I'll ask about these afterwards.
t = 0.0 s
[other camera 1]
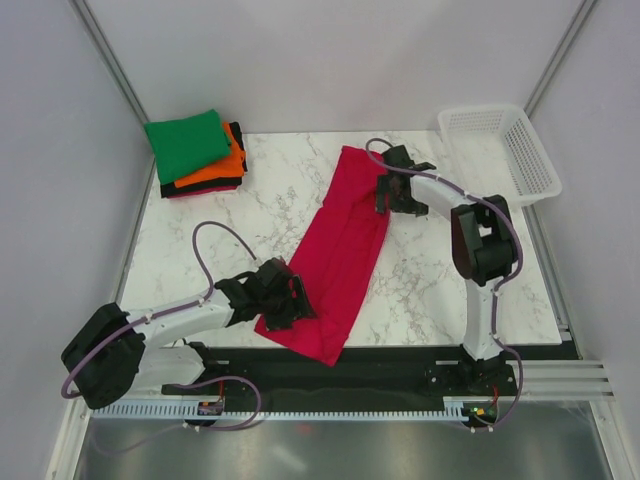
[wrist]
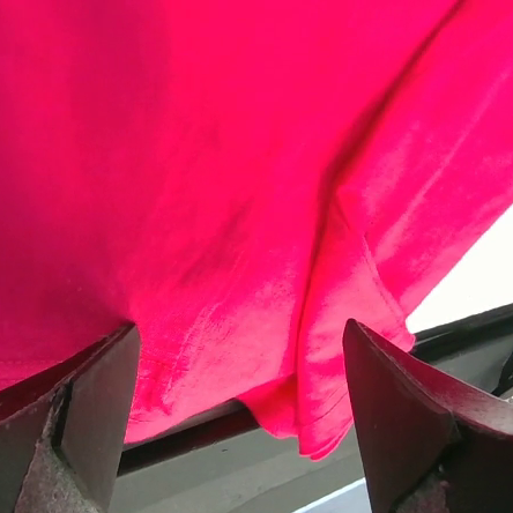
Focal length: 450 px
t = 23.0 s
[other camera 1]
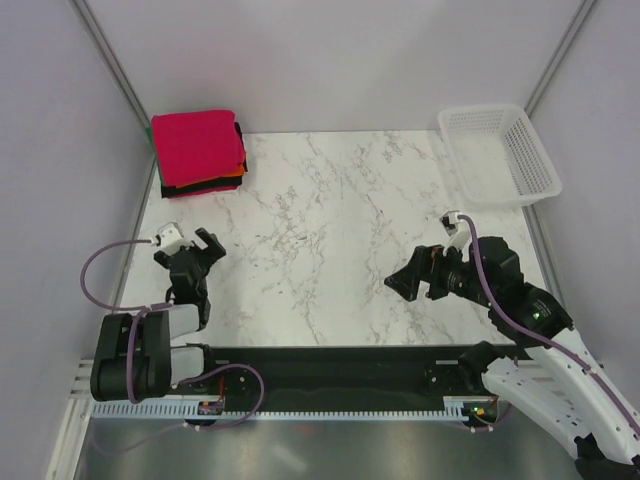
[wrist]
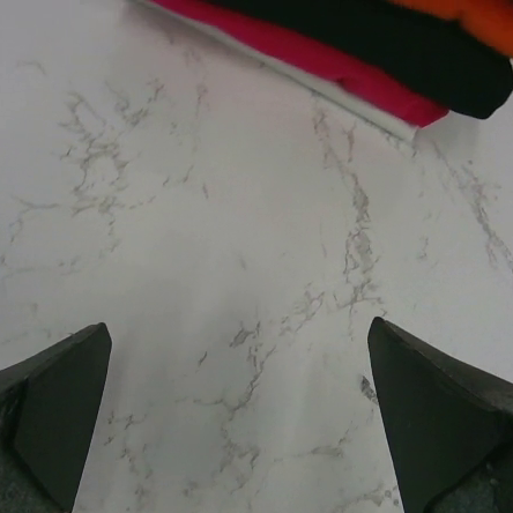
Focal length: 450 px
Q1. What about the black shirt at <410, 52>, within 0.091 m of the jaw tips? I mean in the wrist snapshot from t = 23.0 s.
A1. no

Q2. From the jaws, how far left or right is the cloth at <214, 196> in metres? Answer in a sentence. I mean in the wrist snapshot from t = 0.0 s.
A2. The side offset from the fingertips to the cloth at <214, 196> works out to 0.007 m left.

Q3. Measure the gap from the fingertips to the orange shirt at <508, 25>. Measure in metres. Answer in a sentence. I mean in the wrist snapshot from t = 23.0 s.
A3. The separation between the fingertips and the orange shirt at <508, 25> measures 0.215 m.

